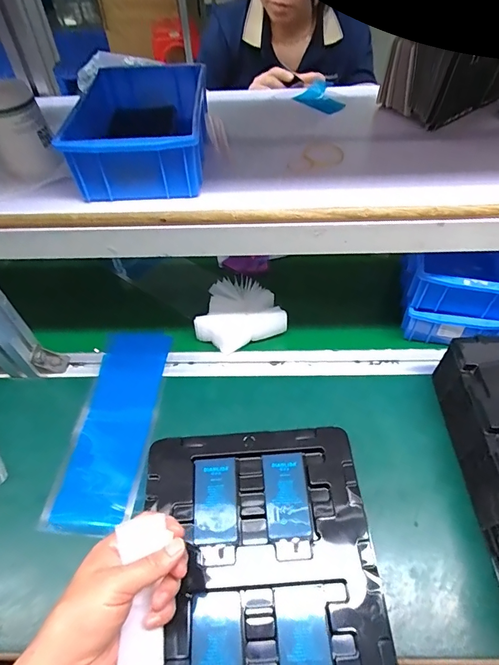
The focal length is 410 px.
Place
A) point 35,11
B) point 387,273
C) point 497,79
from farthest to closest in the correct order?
point 387,273
point 35,11
point 497,79

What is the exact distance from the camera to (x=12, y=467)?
46.8 cm

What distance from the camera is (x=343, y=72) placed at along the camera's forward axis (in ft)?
2.966

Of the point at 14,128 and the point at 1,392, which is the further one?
the point at 1,392

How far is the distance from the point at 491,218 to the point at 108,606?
0.459 metres

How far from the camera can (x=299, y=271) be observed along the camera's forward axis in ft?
2.304

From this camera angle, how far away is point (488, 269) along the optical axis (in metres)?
0.544

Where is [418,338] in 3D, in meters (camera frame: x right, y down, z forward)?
(0.235, 0.008, 0.564)

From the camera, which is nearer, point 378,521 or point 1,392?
point 378,521

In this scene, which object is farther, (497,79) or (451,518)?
(497,79)

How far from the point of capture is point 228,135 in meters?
0.462

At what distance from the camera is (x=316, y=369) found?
0.560m

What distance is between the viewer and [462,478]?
447 mm

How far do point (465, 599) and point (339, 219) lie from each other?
0.382 m

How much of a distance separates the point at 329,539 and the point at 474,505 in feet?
0.541

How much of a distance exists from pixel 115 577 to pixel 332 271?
56.6 centimetres

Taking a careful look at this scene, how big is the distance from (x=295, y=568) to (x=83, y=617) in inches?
7.60

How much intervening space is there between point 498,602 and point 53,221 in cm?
56.1

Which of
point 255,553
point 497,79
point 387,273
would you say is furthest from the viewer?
point 387,273

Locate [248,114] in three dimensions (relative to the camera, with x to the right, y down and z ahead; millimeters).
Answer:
(-2, -269, 500)

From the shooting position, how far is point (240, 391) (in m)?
0.525

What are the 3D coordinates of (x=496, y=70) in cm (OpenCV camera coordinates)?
(29.0, -30.7, 47.5)

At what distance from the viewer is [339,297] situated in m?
0.740
